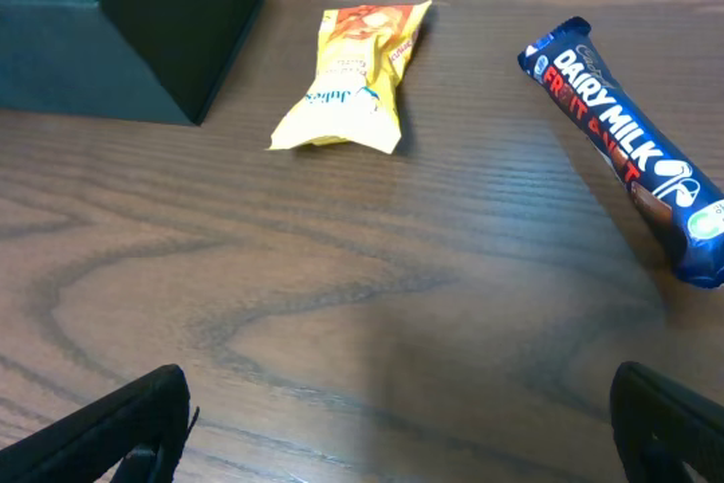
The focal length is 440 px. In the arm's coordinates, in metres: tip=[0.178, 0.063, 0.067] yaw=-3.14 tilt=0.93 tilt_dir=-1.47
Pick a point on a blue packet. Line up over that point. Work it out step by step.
Blue packet: pixel (716, 242)
Where the gripper would land: (421, 430)
Offset right in the image ≈ 0.110 m
Offset up in the image ≈ 0.059 m
Image right, in the arm's axes = (cos(yaw), sin(yaw)) = (cos(-3.14), sin(-3.14)) = (-1.000, -0.002)
Image up, in the arm's axes = (-sin(yaw), cos(yaw)) = (0.002, -1.000)
Move = offset right · image right + offset up · image up = 0.110 · (-1.000, -0.002) + 0.059 · (0.002, -1.000) = (-0.110, -0.059) m
Goal = tip + move = (0.178, 0.063) + (-0.110, -0.059) = (0.068, 0.004) m
Distance to move = √((-0.110)² + (-0.059)²) = 0.125 m
Lined up to begin with (within 0.02 m)? 0.125 ≥ 0.02, so no
